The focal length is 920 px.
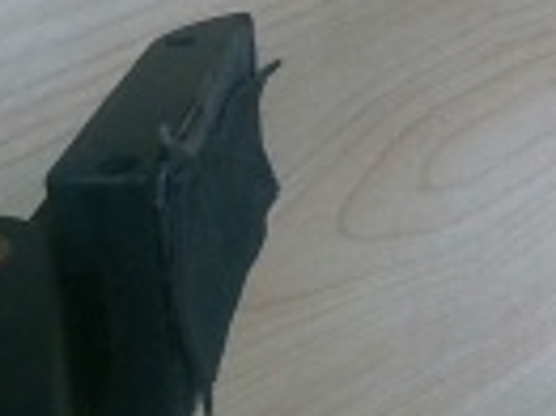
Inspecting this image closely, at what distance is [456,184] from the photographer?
0.21 meters

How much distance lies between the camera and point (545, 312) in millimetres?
212

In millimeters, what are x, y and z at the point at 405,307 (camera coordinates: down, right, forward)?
(22, 29, 209)

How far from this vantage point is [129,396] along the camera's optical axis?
8.8cm

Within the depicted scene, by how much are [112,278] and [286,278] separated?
0.410ft

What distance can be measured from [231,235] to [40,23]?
0.12m

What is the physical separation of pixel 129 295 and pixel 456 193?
0.453ft

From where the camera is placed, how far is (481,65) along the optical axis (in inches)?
8.36

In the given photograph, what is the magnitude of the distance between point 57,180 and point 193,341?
1.9cm

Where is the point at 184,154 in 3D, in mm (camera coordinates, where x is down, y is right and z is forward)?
(-5, -8, 86)

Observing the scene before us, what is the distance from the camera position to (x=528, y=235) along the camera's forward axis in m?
0.21

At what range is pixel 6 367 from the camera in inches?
2.70

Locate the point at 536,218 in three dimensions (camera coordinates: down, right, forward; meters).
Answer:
(0.003, 0.061, 0.213)

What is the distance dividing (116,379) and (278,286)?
12.0 cm

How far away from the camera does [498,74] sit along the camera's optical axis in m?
0.21

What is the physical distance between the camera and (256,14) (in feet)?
0.68

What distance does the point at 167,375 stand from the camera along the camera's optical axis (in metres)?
0.09
